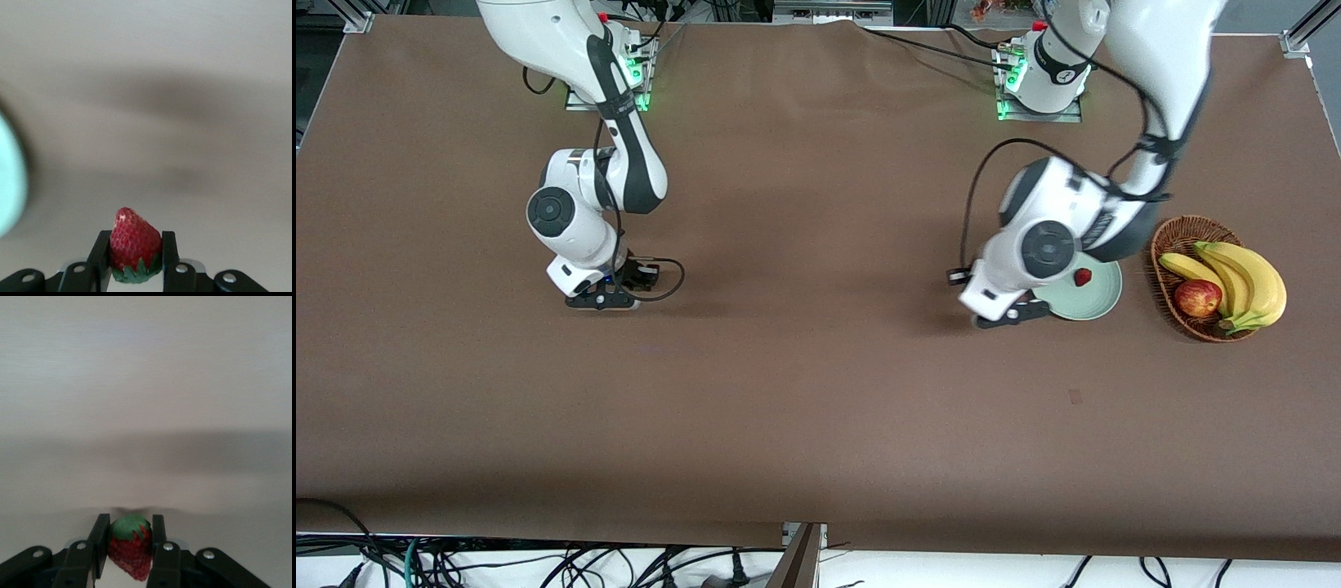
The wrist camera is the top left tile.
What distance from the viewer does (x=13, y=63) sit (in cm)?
24.4

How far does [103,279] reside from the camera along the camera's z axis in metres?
0.134

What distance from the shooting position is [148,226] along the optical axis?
0.151 meters

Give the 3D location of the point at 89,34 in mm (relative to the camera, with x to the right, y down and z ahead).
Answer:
(-47, -92, 228)

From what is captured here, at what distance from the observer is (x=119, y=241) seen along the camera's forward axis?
0.141 metres

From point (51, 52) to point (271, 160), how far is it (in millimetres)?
220

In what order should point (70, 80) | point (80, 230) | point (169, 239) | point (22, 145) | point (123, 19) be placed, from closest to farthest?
point (169, 239) < point (123, 19) < point (70, 80) < point (22, 145) < point (80, 230)

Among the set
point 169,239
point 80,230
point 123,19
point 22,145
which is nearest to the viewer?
point 169,239

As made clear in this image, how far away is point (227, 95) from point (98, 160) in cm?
13.6

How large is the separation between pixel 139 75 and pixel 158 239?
0.142 meters

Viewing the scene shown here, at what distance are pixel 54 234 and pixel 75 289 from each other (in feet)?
0.762

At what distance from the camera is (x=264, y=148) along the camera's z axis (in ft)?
0.821

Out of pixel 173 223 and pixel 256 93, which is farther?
pixel 173 223

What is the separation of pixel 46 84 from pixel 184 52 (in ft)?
0.409

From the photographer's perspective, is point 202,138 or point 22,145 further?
point 22,145

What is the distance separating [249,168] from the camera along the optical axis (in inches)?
10.20

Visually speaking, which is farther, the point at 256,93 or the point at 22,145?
the point at 22,145

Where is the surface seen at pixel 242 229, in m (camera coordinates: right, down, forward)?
(0.101, 0.087, 0.286)

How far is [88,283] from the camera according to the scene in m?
0.107

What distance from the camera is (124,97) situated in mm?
245

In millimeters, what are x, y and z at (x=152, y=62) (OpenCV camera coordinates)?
(6, -70, 231)

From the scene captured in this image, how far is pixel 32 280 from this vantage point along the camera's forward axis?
0.109 meters

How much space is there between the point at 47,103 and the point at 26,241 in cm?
17.1
